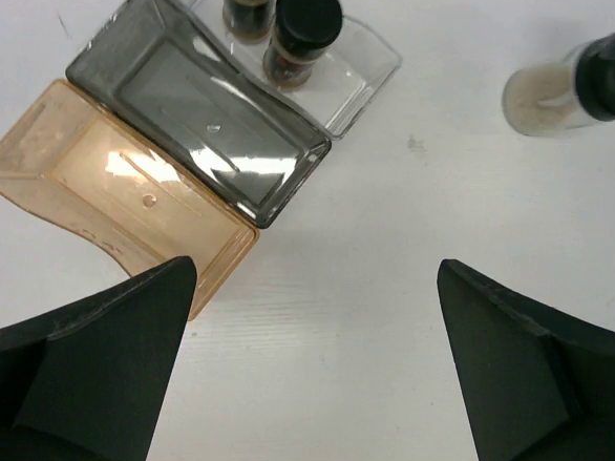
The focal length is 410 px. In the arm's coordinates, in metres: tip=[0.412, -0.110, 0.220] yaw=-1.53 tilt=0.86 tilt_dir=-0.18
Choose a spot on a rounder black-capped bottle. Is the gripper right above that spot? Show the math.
Rounder black-capped bottle: at (588, 86)
Where the gripper would land: (267, 228)
Offset right in the picture ≈ 0.217 m
Offset up in the picture ≈ 0.104 m
Picture right, in the arm's axes = (cos(yaw), sin(yaw)) = (cos(-1.53), sin(-1.53)) = (0.041, -0.999)
Picture up, in the arm's axes = (-sin(yaw), cos(yaw)) = (0.999, 0.041)
Move = offset right * picture right + offset up * picture up = 0.217 * (0.041, -0.999) + 0.104 * (0.999, 0.041) = (0.113, -0.213) m
Target = tip + move = (0.412, -0.110) + (0.113, -0.213) = (0.525, -0.323) m
Distance to move = sqrt(0.113^2 + (-0.213)^2) = 0.241 m
Lined up (within 0.02 m)? 0.241 >= 0.02, so no
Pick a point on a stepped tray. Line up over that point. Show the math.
Stepped tray: at (158, 185)
Where the gripper would land: (267, 228)
Offset right in the picture ≈ -0.086 m
Offset up in the picture ≈ 0.036 m
Picture right, in the arm's axes = (cos(yaw), sin(yaw)) = (cos(-1.53), sin(-1.53)) = (0.041, -0.999)
Picture up, in the arm's axes = (-sin(yaw), cos(yaw)) = (0.999, 0.041)
Move = offset right * picture right + offset up * picture up = -0.086 * (0.041, -0.999) + 0.036 * (0.999, 0.041) = (0.032, 0.087) m
Target = tip + move = (0.412, -0.110) + (0.032, 0.087) = (0.444, -0.023) m
Distance to move = sqrt(0.032^2 + 0.087^2) = 0.093 m
Lined up already (within 0.02 m)? 0.093 >= 0.02, so no
